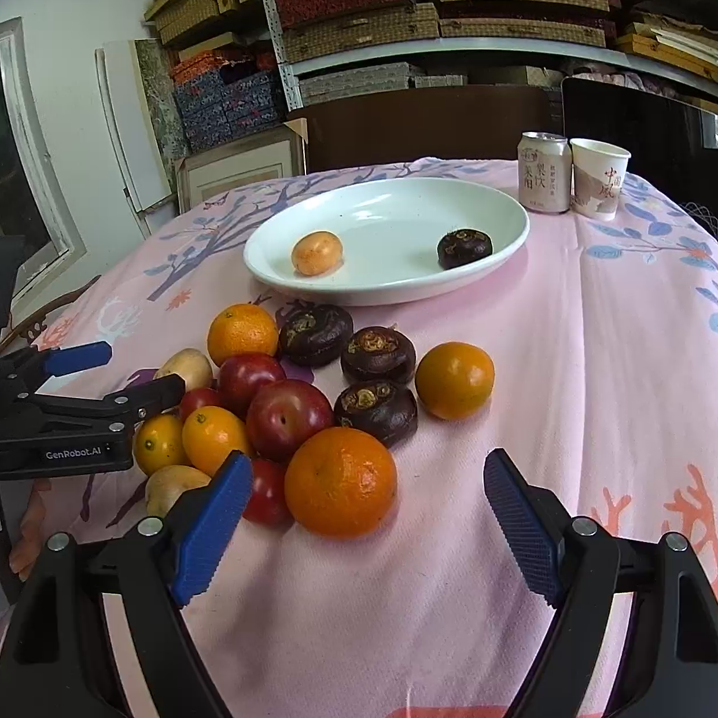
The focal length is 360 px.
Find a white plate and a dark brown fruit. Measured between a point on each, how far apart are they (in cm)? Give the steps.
White plate: at (388, 225), depth ~ 35.7 cm
Dark brown fruit: at (382, 408), depth ~ 16.2 cm
Difference in the image plane ~ 16.4 cm
Depth difference = 35.7 - 16.2 = 19.5 cm
Total distance = sqrt(difference in the image plane**2 + depth difference**2) = sqrt(16.4**2 + 19.5**2) = 25.5 cm
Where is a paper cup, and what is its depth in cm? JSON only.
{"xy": [600, 165], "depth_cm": 27.4}
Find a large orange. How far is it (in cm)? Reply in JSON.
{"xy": [339, 481], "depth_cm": 12.2}
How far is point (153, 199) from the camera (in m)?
1.231
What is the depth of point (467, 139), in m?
0.940
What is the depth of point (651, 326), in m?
0.184
